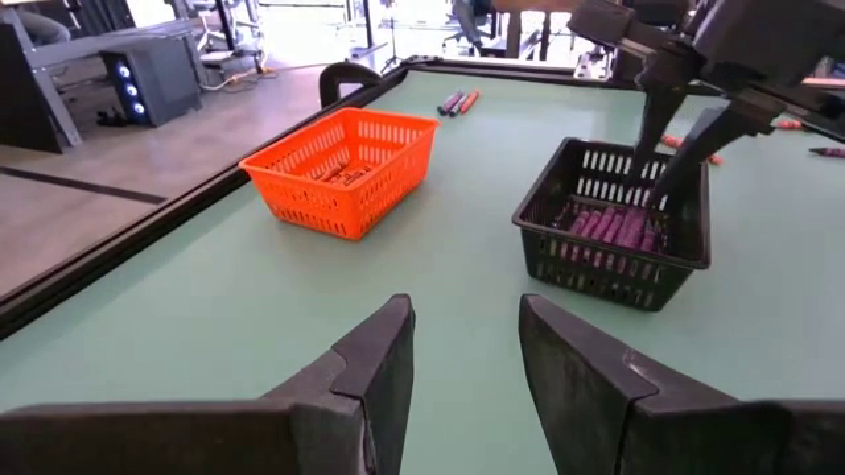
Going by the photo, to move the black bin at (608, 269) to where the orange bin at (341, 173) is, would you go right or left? Left
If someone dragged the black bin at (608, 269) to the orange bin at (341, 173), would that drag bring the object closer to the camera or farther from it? Farther
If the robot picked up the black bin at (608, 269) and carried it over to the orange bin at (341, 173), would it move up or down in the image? Up
